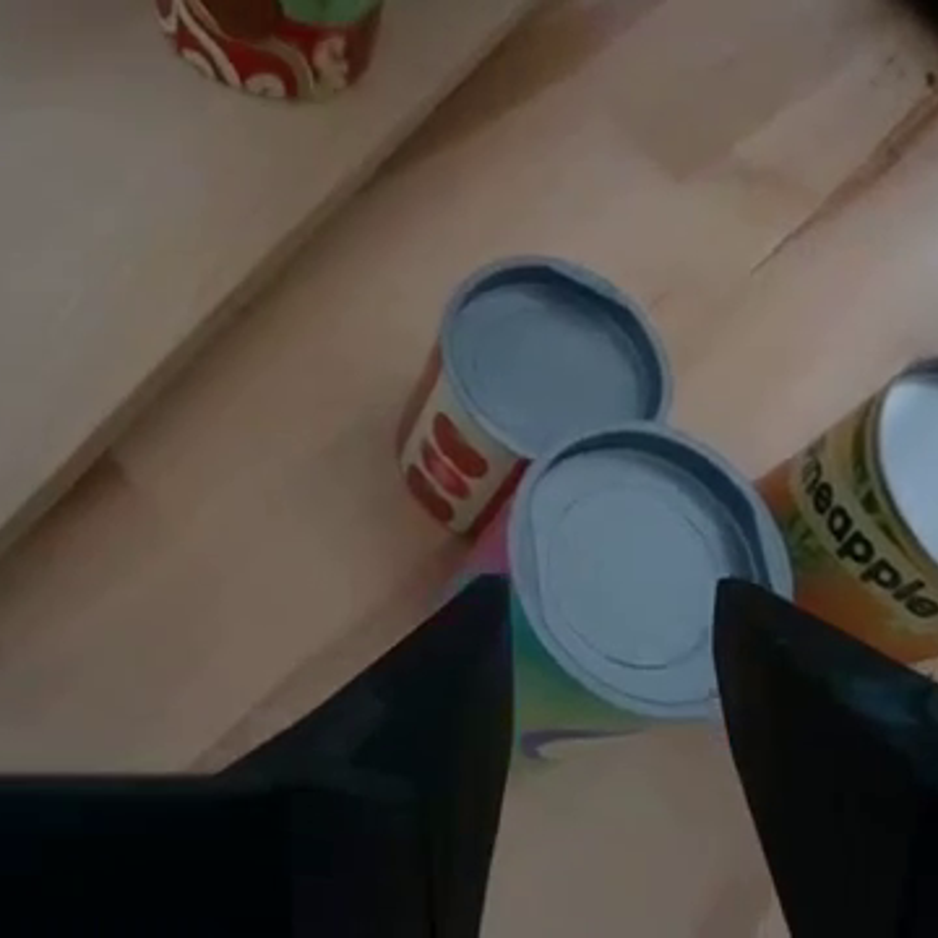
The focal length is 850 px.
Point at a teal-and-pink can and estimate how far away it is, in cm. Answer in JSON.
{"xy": [631, 522], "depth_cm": 18.1}
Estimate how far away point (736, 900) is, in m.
0.235
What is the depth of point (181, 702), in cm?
20.7
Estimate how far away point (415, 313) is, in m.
0.278
